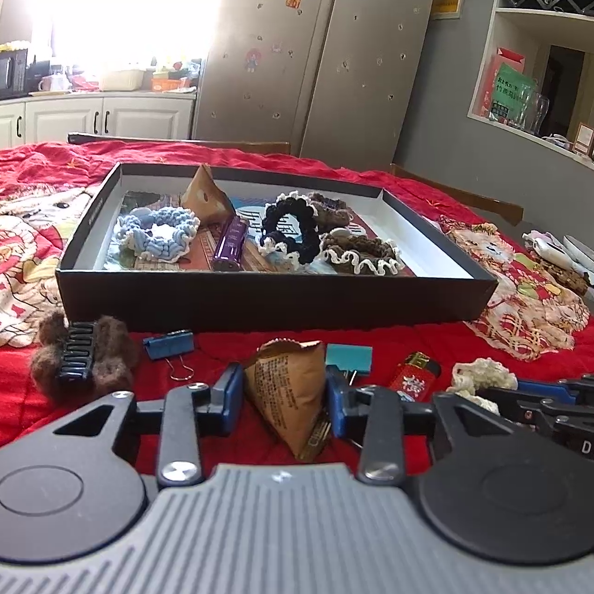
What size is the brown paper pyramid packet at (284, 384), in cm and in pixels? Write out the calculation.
Actual span ≈ 4.0 cm
Edges: (281, 437), (287, 339)
Span in pixels = √((287 − 281)² + (437 − 339)²) = 98 px
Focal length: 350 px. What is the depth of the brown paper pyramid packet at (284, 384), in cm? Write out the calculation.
Depth = focal length × actual span ÷ span in pixels = 350 × 4.0 ÷ 98 = 14.3 cm
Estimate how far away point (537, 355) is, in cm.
24.2
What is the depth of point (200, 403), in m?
0.103
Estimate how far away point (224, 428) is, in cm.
10.1
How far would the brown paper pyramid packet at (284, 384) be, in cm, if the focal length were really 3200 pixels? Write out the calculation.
Depth = focal length × actual span ÷ span in pixels = 3200 × 4.0 ÷ 98 = 130.6 cm
